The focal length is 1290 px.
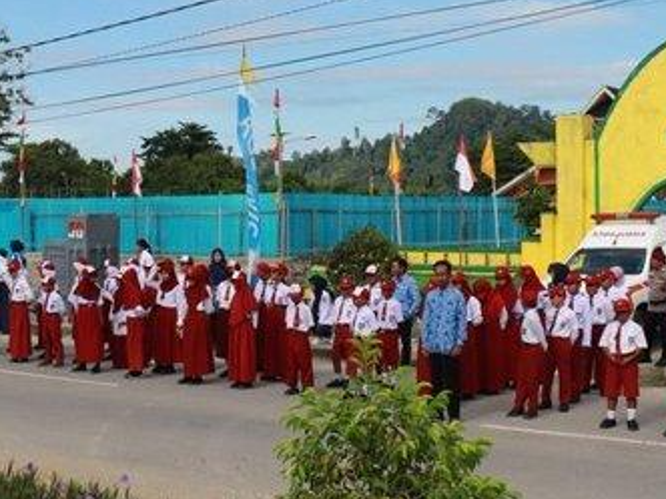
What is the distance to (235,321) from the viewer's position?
15.5 meters

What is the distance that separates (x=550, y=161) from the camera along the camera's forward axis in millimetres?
23368

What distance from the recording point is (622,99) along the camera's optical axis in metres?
22.0

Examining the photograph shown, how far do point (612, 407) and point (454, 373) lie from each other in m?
1.61

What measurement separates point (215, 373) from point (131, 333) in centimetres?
122

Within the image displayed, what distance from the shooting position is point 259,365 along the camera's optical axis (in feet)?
54.0

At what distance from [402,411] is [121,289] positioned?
12.4m

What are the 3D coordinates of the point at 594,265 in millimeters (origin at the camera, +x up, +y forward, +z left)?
(-240, 19198, -3894)

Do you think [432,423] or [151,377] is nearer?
[432,423]

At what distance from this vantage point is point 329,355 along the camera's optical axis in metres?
18.8

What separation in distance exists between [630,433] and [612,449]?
96 centimetres

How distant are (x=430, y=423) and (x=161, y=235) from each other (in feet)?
118

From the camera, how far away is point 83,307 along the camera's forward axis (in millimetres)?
17011

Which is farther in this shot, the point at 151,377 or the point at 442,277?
the point at 151,377

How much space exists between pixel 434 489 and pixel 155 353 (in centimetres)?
1254

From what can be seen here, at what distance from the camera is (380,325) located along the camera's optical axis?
14.4 meters

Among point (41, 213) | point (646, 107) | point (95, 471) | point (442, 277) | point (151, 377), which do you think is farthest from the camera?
point (41, 213)

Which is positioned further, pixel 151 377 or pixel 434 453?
pixel 151 377

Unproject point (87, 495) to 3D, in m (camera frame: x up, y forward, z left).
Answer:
(-1.30, 6.75, 1.29)

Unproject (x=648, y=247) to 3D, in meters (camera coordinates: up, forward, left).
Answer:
(0.03, 19.11, -4.68)

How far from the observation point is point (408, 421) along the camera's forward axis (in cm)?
473

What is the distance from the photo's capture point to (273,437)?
1200 cm

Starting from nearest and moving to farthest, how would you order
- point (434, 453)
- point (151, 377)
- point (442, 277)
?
point (434, 453), point (442, 277), point (151, 377)
